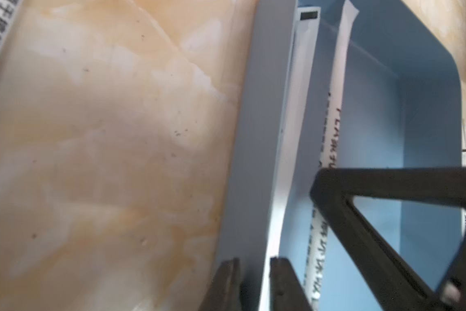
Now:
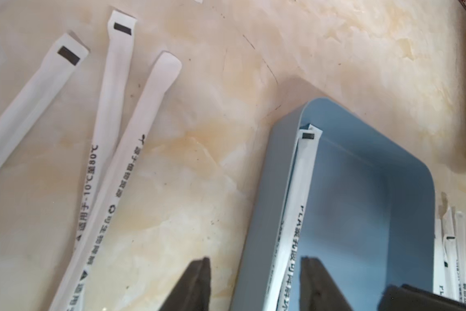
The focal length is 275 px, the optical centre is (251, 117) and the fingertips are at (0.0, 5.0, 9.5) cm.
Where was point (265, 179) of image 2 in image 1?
[253, 70]
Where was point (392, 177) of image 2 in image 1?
[408, 85]
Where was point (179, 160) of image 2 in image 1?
[108, 34]
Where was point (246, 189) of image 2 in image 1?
[226, 87]
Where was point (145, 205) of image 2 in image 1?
[53, 103]
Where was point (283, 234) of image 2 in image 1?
[283, 150]
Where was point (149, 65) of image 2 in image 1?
out of view
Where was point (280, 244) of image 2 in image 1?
[279, 164]
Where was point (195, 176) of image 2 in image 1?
[141, 62]
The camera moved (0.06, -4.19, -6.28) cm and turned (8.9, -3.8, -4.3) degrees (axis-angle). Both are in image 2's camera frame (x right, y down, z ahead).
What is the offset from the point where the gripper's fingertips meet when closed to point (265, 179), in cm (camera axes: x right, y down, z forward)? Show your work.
In image 1: (253, 70)
Lens distortion: small, but non-square pixels can throw off triangulation
Estimated depth ≈ 19.6 cm
Right of the camera ≈ 0.9 cm
Down from the camera ≈ 4.1 cm
From the fingertips = (right, down, depth) − fingertips = (0.9, 4.1, 19.6) − (0.0, 5.0, 9.5) = (0.9, -0.9, 10.1) cm
Between the fingers? no
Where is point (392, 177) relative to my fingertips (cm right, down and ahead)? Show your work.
In image 1: (408, 85)
Lens distortion: small, but non-square pixels can throw off triangulation
Estimated depth ≈ 29.1 cm
Right of the camera ≈ 14.9 cm
Down from the camera ≈ 5.9 cm
From the fingertips = (right, down, depth) − fingertips = (14.9, 5.9, 29.1) − (0.0, 5.0, 9.5) = (14.9, 0.9, 19.6) cm
Between the fingers? no
